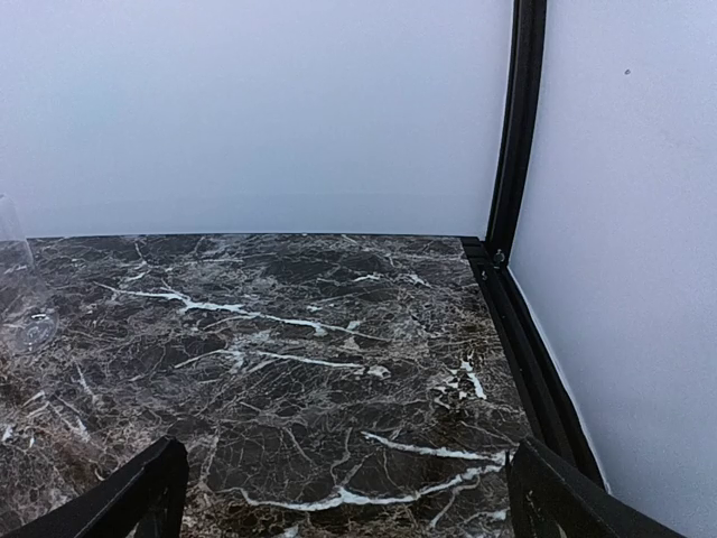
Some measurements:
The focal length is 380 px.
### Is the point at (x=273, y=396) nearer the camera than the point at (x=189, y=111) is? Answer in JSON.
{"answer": true}

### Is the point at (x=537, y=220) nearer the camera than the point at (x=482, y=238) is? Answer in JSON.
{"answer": true}

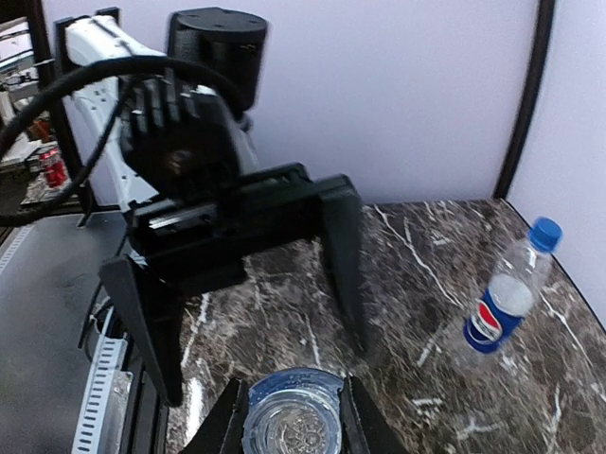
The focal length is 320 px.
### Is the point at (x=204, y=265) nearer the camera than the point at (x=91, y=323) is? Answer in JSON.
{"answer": true}

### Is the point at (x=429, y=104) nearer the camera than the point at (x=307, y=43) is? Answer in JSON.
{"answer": false}

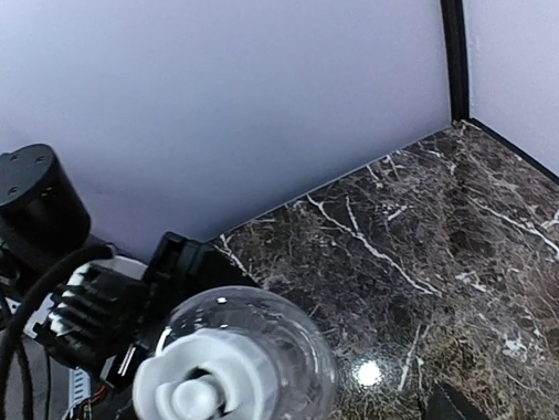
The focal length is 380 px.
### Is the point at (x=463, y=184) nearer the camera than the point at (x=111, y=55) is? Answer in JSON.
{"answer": false}

